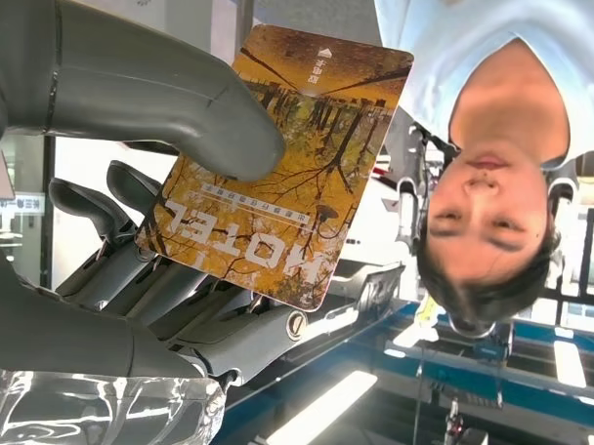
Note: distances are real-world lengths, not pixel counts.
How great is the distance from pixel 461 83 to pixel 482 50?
4.6 cm

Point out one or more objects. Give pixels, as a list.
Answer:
- room key [282,168]

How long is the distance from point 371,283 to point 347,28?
3.12 m

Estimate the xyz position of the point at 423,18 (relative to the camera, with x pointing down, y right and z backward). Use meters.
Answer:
(-0.290, 0.178, -0.615)

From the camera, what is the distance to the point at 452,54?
1.959 ft

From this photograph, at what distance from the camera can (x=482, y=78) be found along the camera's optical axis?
57.3 cm

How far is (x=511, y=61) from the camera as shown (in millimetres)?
553

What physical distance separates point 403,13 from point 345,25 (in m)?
2.21

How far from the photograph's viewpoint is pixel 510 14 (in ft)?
1.81

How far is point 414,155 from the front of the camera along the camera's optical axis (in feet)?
6.38

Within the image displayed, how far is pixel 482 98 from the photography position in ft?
1.87

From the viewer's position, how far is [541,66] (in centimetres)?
54.0

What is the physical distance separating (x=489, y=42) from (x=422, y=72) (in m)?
0.09

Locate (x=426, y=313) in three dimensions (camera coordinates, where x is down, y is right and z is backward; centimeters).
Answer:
(38.4, 53.9, -179.7)

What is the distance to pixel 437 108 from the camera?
0.63 meters
